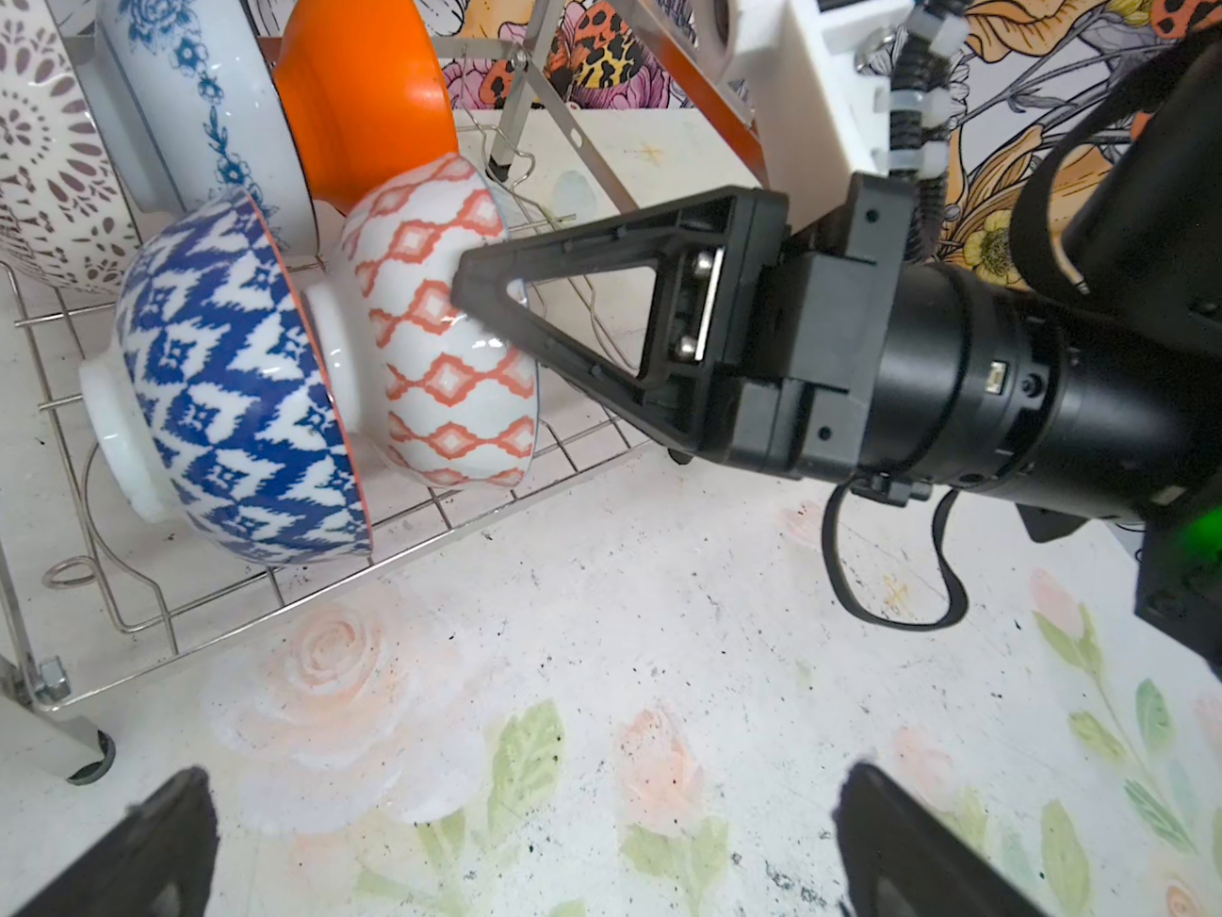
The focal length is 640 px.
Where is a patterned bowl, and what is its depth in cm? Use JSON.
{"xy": [210, 405], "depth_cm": 15.3}
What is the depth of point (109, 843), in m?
0.08
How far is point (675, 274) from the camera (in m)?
0.18
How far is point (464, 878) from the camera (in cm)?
24.2
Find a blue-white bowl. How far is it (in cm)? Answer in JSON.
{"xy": [186, 95], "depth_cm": 20.7}
